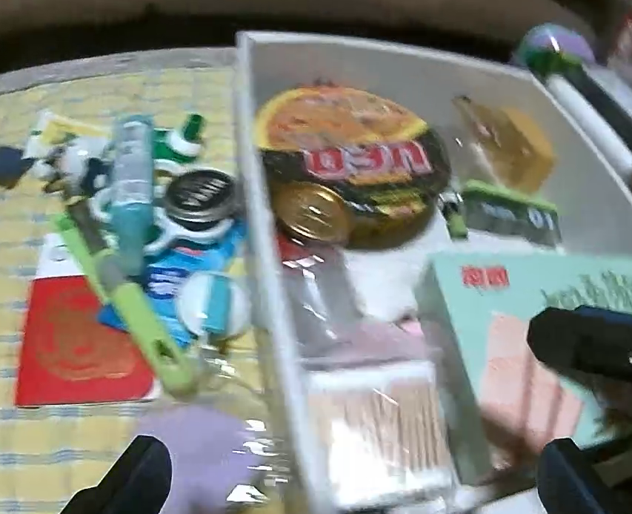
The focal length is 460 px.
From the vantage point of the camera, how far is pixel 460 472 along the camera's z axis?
8.52 inches

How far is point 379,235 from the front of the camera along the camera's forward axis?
36.2 centimetres

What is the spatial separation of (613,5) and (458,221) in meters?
1.300

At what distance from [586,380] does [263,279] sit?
190mm

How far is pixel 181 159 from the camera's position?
394 millimetres

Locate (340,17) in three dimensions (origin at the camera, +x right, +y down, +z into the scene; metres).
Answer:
(0.046, -0.562, 0.967)

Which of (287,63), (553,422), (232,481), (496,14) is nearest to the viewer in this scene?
(553,422)

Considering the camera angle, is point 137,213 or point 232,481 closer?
point 232,481

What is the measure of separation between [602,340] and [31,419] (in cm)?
30.0

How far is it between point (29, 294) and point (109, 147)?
5.43 inches

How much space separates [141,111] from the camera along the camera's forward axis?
0.439 metres

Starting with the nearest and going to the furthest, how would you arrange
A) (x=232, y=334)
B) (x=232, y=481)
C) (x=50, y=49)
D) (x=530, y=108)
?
(x=232, y=481) → (x=232, y=334) → (x=530, y=108) → (x=50, y=49)

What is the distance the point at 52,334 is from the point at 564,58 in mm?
650

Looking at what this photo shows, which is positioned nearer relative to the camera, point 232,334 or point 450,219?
point 232,334

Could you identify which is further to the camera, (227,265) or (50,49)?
(50,49)

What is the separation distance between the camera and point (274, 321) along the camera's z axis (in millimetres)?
187

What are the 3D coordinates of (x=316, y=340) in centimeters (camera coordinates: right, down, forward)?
(0.0, 4.6, 25.0)

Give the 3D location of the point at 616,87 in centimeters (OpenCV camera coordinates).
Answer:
(34.2, -21.3, 42.8)

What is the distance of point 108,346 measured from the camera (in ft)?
0.893

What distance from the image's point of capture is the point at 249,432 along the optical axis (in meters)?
0.254

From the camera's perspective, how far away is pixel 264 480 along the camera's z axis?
236 millimetres

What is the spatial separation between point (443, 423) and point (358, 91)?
31.9 cm

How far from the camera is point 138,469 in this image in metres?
0.093
